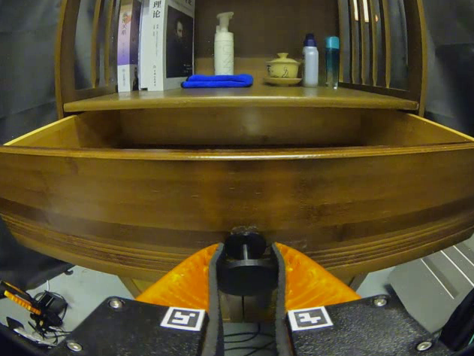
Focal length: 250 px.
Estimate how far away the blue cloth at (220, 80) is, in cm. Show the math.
Actual size: about 13.9 cm
Opposite edges: (184, 81), (251, 80)
Apparent size = sqrt((251 - 184)^2 + (81 - 80)^2) = 67 px
Distance = focal length * actual size / apparent size = 250 * 13.9 / 67 = 51.9 cm
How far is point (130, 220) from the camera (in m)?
0.149
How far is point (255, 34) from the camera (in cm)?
59.1
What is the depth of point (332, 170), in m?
0.141
